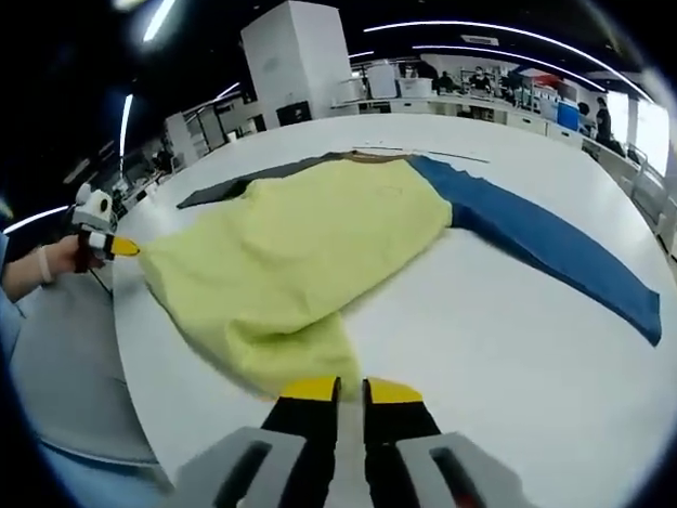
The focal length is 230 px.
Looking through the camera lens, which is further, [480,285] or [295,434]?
[480,285]

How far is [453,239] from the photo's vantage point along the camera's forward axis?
0.624 feet

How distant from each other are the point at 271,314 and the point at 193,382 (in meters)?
0.087

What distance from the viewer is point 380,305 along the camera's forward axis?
0.154 metres

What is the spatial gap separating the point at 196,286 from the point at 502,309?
0.273 metres

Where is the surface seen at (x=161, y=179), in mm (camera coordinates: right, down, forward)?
(-3611, -1598, 3461)

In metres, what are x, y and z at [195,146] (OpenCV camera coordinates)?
(-3.808, -2.918, 4.730)

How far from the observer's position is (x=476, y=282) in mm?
150

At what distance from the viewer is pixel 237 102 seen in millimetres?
4857

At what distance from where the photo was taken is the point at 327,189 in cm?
30.3

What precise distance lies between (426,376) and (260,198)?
303 millimetres

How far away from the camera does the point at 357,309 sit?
155mm

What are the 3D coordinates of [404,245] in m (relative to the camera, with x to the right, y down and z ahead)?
(0.055, -0.008, 0.187)

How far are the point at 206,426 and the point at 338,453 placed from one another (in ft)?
0.303

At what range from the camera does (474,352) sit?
0.364 ft

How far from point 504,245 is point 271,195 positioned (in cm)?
29.5

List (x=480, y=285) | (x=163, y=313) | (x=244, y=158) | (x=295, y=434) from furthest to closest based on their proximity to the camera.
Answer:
(x=244, y=158) > (x=163, y=313) > (x=480, y=285) > (x=295, y=434)

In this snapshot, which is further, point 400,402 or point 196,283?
point 196,283

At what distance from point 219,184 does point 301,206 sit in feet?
1.231

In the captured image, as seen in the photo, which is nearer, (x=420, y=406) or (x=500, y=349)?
(x=420, y=406)

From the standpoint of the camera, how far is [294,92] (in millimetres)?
2206

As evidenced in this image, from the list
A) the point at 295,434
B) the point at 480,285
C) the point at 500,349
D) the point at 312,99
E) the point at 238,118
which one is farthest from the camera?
the point at 238,118

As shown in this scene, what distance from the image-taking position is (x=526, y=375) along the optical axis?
0.286ft
